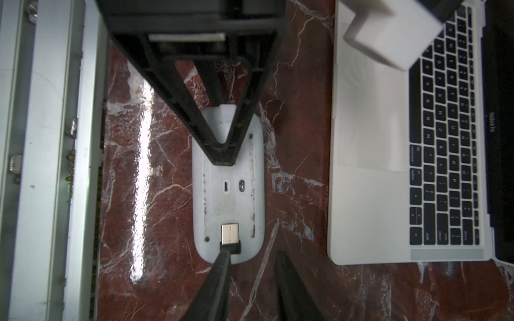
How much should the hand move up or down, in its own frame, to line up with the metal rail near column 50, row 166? 2.6 cm up
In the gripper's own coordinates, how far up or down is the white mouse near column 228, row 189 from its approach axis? 1.1 cm up
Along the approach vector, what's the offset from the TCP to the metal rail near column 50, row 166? roughly 4.8 cm
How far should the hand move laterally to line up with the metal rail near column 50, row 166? 14.5 cm to the left
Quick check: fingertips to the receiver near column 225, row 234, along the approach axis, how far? roughly 2.9 cm
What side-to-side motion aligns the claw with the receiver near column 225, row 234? 2.0 cm to the left
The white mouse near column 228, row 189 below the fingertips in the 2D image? no
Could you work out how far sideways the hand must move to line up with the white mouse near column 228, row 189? 1.9 cm to the left
